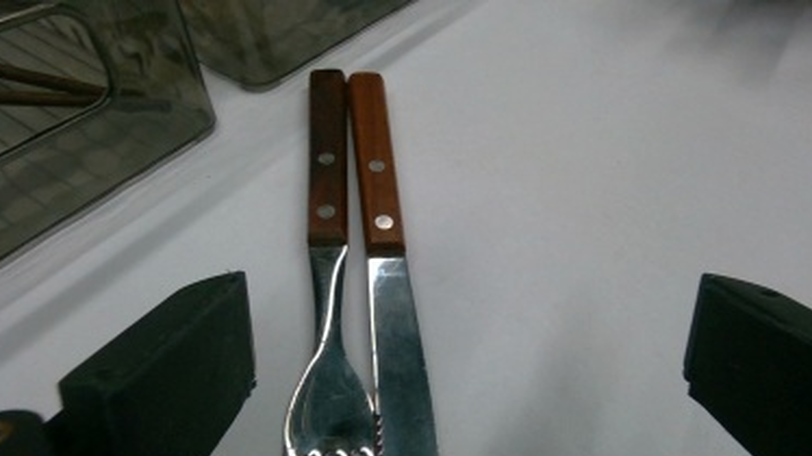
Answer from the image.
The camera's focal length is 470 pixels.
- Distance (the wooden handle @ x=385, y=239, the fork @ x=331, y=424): 6.0 centimeters
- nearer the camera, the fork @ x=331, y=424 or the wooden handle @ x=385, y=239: The fork
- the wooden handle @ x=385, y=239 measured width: 1.4 centimeters
